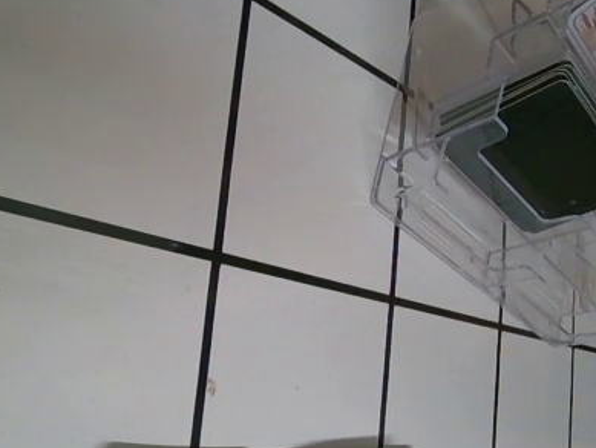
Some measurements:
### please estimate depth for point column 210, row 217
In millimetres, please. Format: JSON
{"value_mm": 207}

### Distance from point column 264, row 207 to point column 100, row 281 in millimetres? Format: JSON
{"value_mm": 71}

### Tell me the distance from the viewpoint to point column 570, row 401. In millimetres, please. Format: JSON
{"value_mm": 398}

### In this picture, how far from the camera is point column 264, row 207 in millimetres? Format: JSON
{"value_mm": 225}

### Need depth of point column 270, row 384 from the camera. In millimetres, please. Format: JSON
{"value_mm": 218}

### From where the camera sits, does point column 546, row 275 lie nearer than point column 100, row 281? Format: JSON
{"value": false}

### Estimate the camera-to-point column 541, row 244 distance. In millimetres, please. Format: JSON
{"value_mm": 372}

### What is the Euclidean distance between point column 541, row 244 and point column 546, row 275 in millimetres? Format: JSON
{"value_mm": 19}

